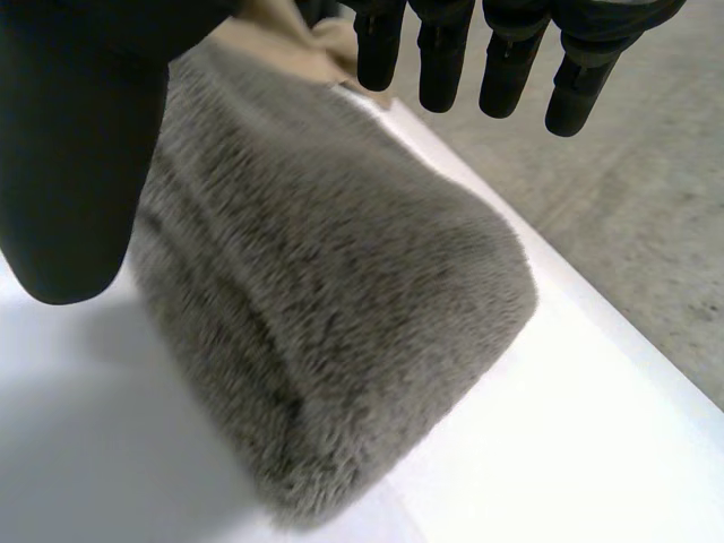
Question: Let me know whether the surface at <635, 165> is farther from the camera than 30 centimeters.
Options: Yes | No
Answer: Yes

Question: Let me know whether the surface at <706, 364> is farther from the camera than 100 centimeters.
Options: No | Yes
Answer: No

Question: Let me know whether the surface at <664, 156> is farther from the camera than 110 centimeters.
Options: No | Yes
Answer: No

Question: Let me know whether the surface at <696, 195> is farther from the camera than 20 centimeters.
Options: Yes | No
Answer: Yes

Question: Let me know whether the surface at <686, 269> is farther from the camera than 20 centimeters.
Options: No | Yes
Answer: Yes

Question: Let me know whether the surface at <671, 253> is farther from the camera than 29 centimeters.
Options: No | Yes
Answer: Yes

